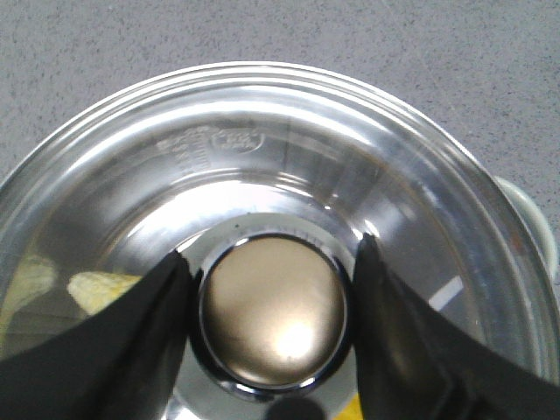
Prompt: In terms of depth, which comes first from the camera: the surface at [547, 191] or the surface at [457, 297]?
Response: The surface at [457, 297]

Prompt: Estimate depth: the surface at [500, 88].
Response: ~39 centimeters

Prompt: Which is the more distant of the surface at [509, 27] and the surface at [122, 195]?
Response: The surface at [509, 27]

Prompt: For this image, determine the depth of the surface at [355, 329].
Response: ~11 centimeters

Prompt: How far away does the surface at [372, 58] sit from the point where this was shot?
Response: ~39 centimeters

